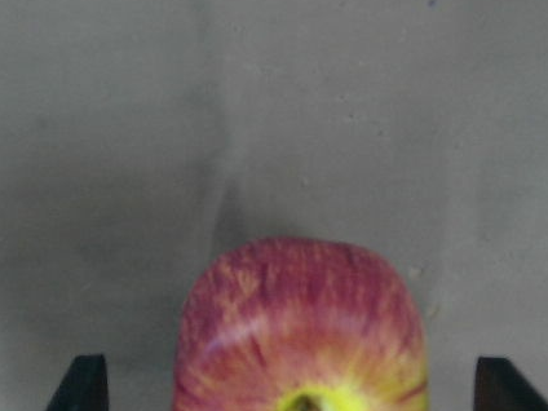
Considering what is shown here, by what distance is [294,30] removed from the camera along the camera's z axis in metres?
0.166

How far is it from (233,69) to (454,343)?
0.355 ft

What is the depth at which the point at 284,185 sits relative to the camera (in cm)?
17.7

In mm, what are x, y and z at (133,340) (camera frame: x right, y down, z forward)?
(-44, 42, 187)

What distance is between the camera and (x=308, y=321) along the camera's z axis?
12.8 cm

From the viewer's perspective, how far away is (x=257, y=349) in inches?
5.04

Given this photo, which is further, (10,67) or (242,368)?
(10,67)

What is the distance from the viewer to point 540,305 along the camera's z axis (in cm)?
19.1

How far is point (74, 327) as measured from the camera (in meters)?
0.185

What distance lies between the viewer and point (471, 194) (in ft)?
0.592

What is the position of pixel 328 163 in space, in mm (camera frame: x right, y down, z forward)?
(16, -12, 176)

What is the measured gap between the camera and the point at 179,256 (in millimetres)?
181

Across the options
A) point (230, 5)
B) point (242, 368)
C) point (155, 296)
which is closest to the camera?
point (242, 368)

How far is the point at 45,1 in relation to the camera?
160 mm

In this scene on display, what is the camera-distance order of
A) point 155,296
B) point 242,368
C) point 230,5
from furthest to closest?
point 155,296 → point 230,5 → point 242,368

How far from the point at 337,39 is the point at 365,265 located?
0.065 meters

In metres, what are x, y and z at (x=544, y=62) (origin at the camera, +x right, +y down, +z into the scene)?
(0.076, -0.040, 0.172)

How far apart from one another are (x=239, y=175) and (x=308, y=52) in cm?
4.0

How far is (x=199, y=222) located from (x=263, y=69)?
0.049m

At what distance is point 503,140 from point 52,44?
13.2cm

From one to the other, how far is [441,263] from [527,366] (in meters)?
0.045

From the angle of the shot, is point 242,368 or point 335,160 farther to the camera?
point 335,160

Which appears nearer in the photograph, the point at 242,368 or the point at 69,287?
the point at 242,368
